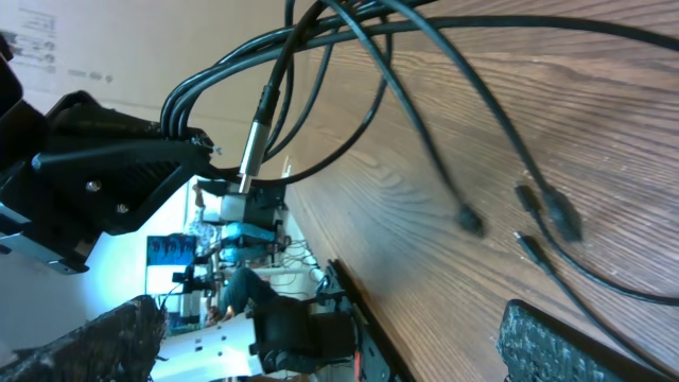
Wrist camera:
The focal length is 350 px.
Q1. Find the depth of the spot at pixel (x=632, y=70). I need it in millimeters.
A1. 227

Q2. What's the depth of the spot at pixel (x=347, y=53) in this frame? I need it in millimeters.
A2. 667

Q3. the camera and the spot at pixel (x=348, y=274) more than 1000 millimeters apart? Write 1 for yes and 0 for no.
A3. 0

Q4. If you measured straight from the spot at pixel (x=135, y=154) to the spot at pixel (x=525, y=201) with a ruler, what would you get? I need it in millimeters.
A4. 291

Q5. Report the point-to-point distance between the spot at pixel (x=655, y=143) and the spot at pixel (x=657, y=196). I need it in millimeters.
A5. 33

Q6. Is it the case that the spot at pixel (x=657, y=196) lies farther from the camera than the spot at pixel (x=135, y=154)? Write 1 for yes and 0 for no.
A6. 1

